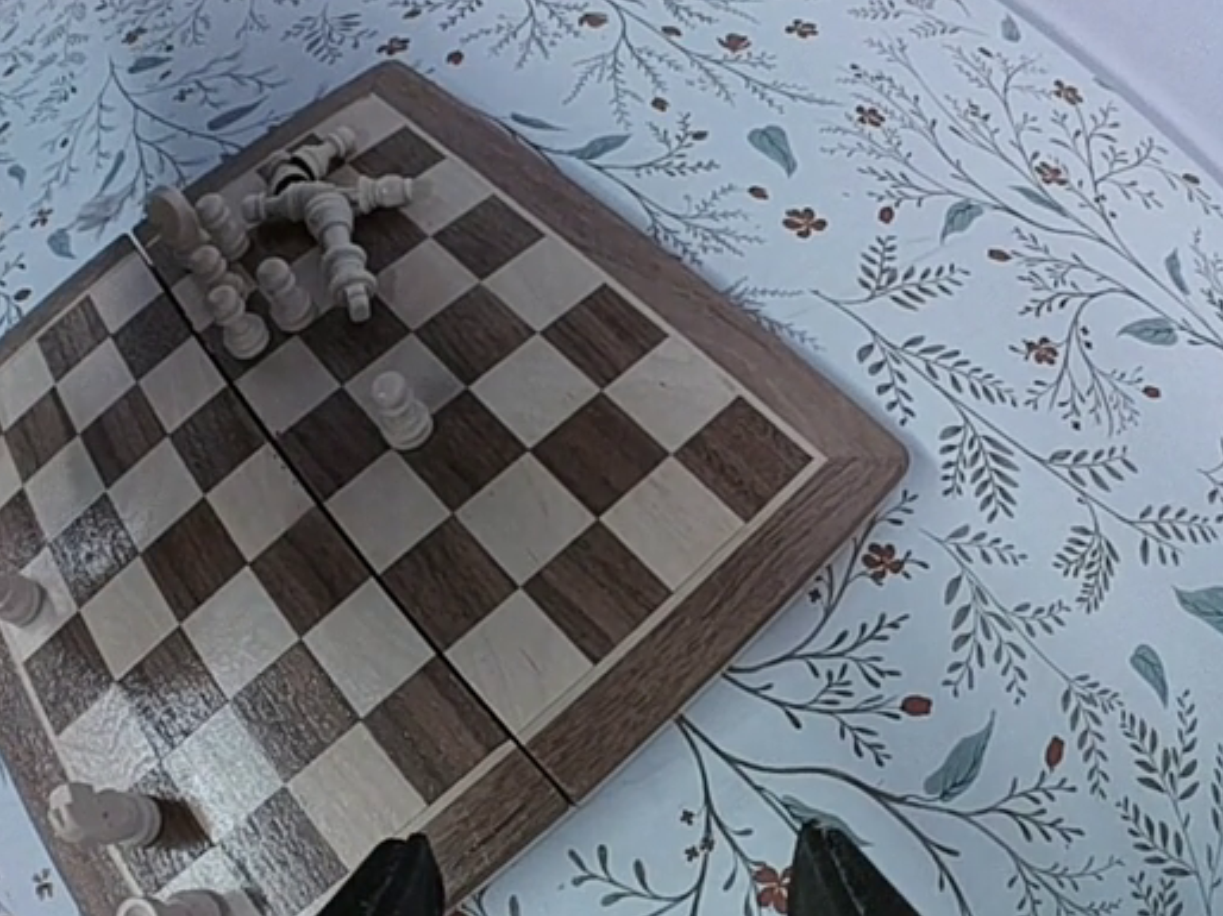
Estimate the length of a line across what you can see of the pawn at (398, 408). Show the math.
Real span ~ 2.5 cm
Edge pixels: (381, 373), (417, 446)
Span in the image = sqrt((417 - 381)**2 + (446 - 373)**2) = 81 px
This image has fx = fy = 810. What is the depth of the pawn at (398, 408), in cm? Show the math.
Distance from the camera = focal length * real span / span in the image = 810 * 2.5 / 81 = 25.0 cm
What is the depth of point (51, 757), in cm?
20.5
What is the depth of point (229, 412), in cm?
25.4
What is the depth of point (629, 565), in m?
0.23
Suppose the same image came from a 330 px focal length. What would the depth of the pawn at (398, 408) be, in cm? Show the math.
Distance from the camera = focal length * real span / span in the image = 330 * 2.5 / 81 = 10.2 cm
